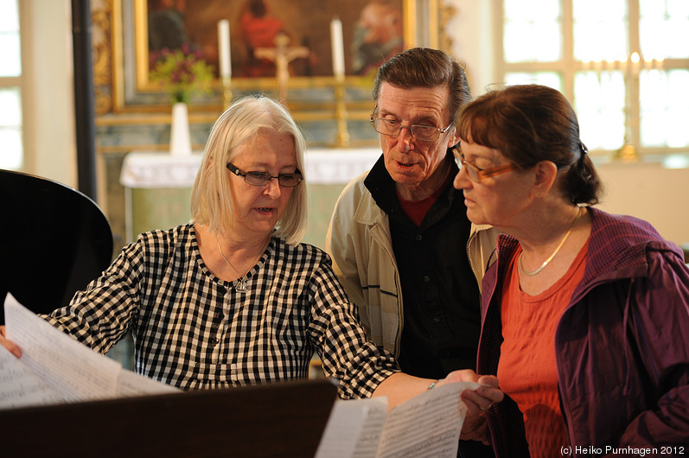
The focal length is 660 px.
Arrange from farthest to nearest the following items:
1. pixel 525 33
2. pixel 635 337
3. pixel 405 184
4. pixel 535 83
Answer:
pixel 525 33
pixel 405 184
pixel 535 83
pixel 635 337

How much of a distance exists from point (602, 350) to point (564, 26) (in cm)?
561

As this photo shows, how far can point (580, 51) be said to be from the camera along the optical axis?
6306mm

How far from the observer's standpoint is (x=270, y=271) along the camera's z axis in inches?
68.0

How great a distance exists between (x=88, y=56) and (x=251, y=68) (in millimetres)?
2511

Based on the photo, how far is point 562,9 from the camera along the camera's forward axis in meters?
6.25

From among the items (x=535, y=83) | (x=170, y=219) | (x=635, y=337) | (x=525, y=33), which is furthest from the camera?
(x=525, y=33)

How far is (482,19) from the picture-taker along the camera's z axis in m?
6.09

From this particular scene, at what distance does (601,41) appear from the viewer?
6310mm

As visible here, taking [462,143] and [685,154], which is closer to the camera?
[462,143]

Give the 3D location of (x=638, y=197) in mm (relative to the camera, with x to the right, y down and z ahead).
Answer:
(2487, -267, 5588)

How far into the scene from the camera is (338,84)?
17.3ft

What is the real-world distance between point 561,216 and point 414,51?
77 cm

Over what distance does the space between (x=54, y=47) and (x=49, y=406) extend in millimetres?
5715

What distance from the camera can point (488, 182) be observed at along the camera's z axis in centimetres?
143

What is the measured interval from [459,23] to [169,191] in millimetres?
2962

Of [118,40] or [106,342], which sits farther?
[118,40]

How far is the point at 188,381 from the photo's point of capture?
5.21 feet

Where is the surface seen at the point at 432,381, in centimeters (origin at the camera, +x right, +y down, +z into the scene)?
(20, 34, 149)

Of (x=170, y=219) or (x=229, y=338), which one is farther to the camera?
(x=170, y=219)

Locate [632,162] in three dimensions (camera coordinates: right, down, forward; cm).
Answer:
(242, -56, 556)

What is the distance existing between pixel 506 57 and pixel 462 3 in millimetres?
753

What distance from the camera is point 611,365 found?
50.8 inches
